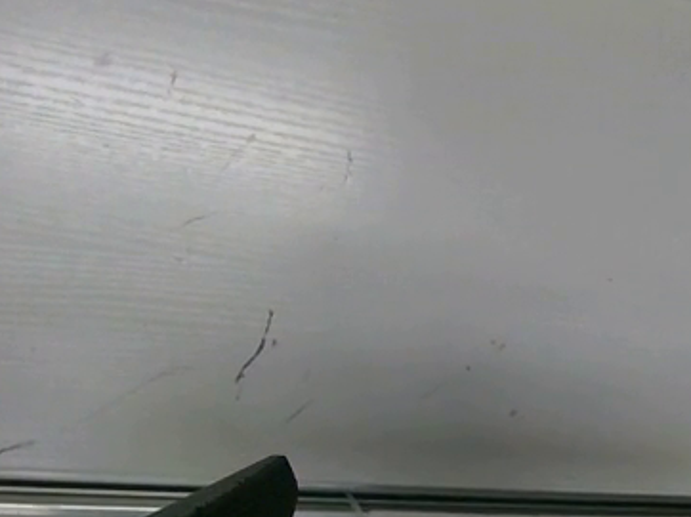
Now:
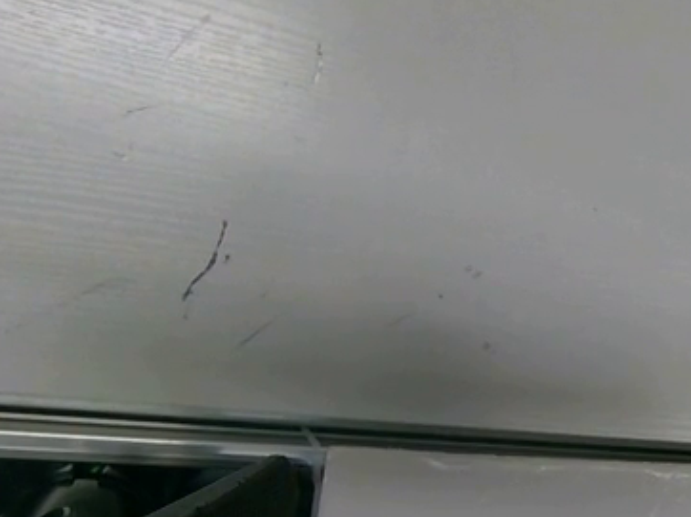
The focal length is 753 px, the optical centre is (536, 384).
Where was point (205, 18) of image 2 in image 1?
[250, 137]
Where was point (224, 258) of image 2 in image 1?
[271, 344]
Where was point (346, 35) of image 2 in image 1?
[373, 141]
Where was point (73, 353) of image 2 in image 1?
[142, 435]
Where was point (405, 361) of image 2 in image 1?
[439, 430]
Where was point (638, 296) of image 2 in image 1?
[658, 358]
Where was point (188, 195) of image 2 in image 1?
[238, 290]
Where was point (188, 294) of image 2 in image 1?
[240, 378]
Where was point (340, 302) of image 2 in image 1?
[377, 378]
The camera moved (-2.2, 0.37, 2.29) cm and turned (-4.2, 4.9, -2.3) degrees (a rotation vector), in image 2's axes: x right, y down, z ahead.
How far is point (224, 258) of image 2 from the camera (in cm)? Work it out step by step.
Match in image 1: (271, 344)
Lens distortion: small
Without the rotation = (271, 344) rotated by (4.2, -4.9, 2.3) degrees = (197, 274)
Shift in x = 197 - 224 = -27 px
Pixels from centre = 197 - 536 = -339 px
Depth = (focal length * move right - pixels from centre * move ahead) / shift = (753 * (-2.2) - (-339) * 2.29) / (-27) = (-1656.6 - (-776.31)) / (-27) = -880.29 / (-27) = 32.6 cm
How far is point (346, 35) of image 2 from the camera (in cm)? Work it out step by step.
Match in image 1: (373, 141)
Lens distortion: small
Without the rotation = (373, 141) rotated by (4.2, -4.9, 2.3) degrees = (310, 64)
Shift in x = 310 - 346 = -36 px
Pixels from centre = 310 - 536 = -226 px
Depth = (focal length * move right - pixels from centre * move ahead) / shift = (753 * (-2.2) - (-226) * 2.29) / (-36) = (-1656.6 - (-517.54)) / (-36) = -1139.06 / (-36) = 31.6 cm
